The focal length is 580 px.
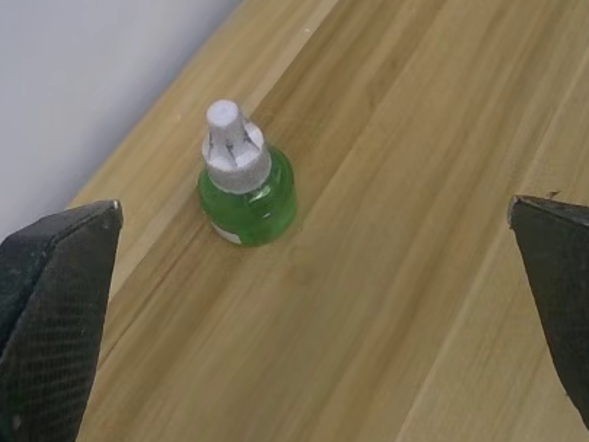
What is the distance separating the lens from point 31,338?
0.215 feet

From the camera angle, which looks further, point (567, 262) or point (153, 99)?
point (153, 99)

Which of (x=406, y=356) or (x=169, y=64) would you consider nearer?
(x=406, y=356)

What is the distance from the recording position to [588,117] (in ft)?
0.909

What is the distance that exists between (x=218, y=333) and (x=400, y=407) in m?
0.082

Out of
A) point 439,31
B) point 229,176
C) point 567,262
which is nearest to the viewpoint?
point 567,262

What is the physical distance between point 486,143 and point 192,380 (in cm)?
17.5

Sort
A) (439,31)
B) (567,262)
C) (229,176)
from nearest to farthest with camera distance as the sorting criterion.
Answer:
(567,262), (229,176), (439,31)

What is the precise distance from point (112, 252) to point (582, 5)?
30.8 cm

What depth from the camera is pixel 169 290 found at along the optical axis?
10.48 inches

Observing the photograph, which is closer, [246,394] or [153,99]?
[246,394]

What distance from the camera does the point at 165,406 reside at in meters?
0.247

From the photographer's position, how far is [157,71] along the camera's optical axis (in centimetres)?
32.8

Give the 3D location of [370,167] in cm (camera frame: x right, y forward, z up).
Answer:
(3.7, 28.0, 2.6)

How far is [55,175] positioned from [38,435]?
25.3cm

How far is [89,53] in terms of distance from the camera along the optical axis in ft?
0.911

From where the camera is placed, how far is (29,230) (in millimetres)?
81

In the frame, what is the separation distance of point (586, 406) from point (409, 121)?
22.0 cm

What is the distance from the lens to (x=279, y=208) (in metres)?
0.250

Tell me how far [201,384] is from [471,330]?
11.5 cm

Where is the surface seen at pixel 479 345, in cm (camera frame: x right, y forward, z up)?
(7.5, 24.0, -5.0)

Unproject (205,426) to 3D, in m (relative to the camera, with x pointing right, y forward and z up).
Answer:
(-0.037, 0.242, -0.084)

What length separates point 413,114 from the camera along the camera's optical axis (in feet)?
0.952
